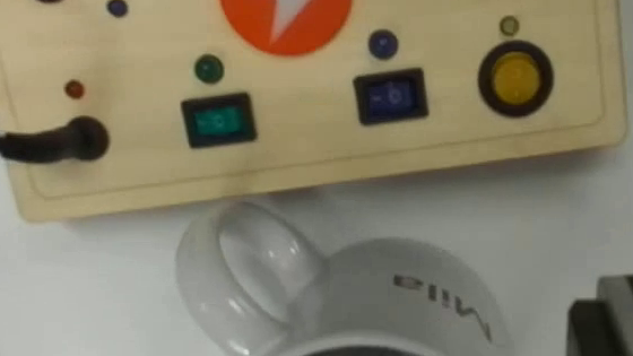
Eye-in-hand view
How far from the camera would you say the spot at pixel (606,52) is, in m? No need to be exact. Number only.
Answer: 0.24
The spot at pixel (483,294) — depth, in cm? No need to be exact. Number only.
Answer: 28
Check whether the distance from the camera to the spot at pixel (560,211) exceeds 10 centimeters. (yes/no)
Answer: yes
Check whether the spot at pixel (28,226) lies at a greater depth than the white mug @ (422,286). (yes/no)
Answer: yes
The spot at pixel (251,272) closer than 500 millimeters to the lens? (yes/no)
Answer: yes
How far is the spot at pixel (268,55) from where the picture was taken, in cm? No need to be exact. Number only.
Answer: 26
